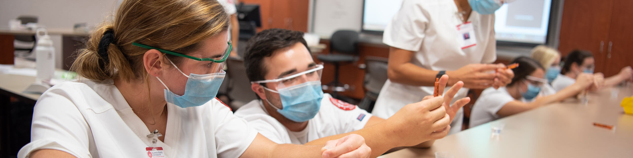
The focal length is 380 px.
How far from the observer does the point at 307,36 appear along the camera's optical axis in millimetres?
4641

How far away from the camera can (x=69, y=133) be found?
0.76 meters

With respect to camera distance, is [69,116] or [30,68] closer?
[69,116]

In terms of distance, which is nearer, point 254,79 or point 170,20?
point 170,20

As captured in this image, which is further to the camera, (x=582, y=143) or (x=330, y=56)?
(x=330, y=56)

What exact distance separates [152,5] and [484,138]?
44.0 inches

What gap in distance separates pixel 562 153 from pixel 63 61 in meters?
4.62

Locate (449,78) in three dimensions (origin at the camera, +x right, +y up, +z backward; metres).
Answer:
(0.51, 0.00, -1.47)

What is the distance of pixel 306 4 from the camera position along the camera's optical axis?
6.11 m

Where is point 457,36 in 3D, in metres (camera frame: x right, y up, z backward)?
(0.59, 0.18, -1.60)

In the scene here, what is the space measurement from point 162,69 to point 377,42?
433 cm

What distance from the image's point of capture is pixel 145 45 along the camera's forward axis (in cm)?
86

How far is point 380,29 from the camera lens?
5.26m

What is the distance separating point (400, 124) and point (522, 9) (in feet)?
11.7

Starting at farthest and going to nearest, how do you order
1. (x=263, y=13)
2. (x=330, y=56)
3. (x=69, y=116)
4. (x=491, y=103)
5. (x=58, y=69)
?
(x=263, y=13), (x=330, y=56), (x=58, y=69), (x=491, y=103), (x=69, y=116)

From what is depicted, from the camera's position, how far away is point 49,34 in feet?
15.3

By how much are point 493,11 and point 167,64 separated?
1273 mm

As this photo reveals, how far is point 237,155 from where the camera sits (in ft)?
3.49

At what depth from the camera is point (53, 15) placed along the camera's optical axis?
6383 millimetres

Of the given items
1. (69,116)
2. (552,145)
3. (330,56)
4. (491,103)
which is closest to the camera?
(69,116)

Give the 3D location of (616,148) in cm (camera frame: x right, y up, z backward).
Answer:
(102, -23, -130)

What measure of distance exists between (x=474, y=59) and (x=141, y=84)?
1354 mm

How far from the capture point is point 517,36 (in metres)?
4.04
